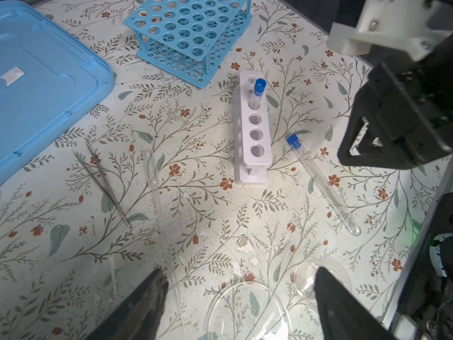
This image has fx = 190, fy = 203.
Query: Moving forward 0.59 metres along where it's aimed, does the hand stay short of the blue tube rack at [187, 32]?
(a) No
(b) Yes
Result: (a) No
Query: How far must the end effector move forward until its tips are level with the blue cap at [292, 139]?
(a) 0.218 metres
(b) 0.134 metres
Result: (a) 0.218 metres
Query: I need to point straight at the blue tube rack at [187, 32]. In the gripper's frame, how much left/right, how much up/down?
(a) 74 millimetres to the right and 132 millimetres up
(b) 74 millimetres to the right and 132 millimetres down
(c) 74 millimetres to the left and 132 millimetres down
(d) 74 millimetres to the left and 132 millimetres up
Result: (d) 74 millimetres to the left and 132 millimetres up
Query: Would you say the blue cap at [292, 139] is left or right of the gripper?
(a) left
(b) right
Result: (b) right
